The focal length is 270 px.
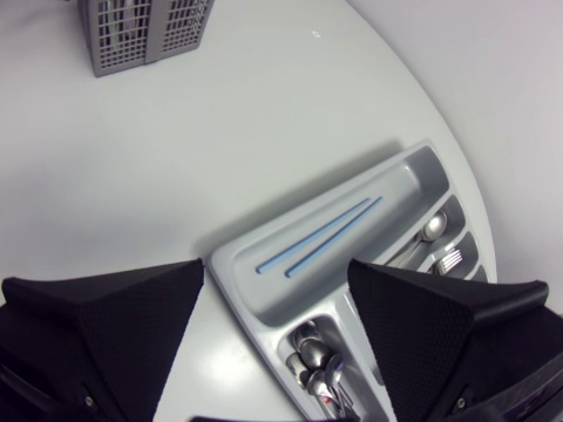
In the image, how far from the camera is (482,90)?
1.456 ft

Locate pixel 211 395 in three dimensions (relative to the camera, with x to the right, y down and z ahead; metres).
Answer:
(-0.062, 0.169, 0.195)

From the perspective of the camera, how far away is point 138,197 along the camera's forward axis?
22.0 cm

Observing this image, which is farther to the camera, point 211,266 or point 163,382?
point 211,266

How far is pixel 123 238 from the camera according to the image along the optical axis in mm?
204

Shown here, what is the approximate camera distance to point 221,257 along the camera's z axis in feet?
0.675

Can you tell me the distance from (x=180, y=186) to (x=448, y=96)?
63.9cm

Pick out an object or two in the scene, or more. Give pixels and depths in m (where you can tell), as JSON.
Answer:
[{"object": "drawer tray", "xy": [407, 164]}, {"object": "spoons", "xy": [313, 351], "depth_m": 0.234}]

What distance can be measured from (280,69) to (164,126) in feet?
0.632

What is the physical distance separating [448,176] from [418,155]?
6.0cm

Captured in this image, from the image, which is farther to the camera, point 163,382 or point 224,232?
point 224,232

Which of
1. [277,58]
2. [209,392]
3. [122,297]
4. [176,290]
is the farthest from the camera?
[277,58]

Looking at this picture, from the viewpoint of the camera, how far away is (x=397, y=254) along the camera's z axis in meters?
0.324

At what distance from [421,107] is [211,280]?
551mm

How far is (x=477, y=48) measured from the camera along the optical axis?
39.7cm

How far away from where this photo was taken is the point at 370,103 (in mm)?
412

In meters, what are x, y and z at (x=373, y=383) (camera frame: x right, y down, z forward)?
(0.094, 0.179, 0.220)

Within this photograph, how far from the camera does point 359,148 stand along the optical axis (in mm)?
362
